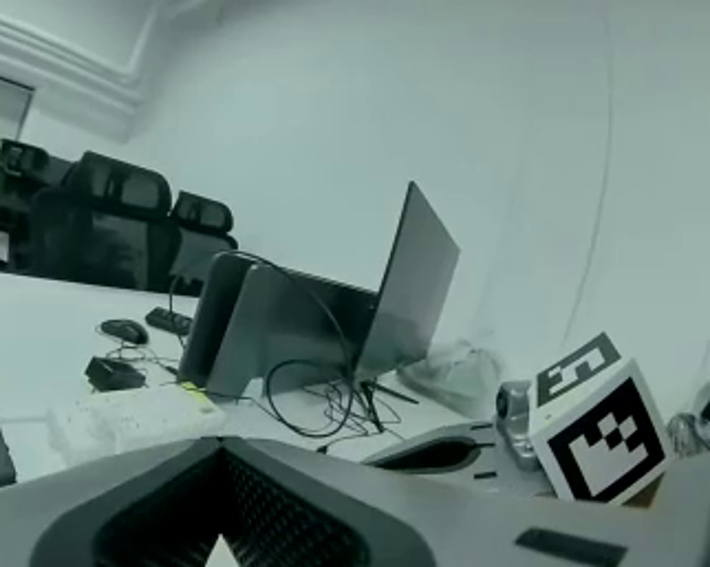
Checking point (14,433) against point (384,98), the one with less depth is point (14,433).
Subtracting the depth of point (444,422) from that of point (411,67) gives sixty centimetres.
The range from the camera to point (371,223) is one hundred fifty-five centimetres.
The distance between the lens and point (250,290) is forty-seven centimetres.
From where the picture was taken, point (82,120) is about two hundred fourteen centimetres away.
